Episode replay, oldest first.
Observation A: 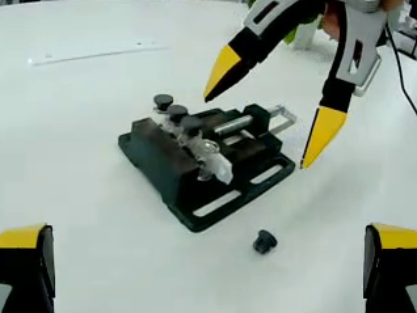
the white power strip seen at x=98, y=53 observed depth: 18.6 in.
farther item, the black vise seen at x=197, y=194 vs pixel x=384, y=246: The black vise seen at x=197, y=194.
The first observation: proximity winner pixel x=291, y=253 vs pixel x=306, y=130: Pixel x=291, y=253.
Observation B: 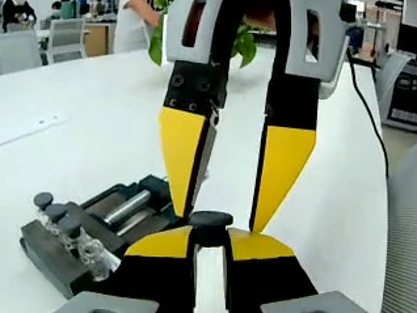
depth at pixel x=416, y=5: 156.5 in.
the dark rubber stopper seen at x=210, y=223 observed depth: 4.8 in.
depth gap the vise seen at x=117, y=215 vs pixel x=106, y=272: 2.0 in.
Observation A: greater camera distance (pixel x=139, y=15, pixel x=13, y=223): Pixel x=139, y=15.
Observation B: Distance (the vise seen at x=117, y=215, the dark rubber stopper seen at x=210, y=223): 5.9 in.
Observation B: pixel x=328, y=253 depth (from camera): 10.2 in.
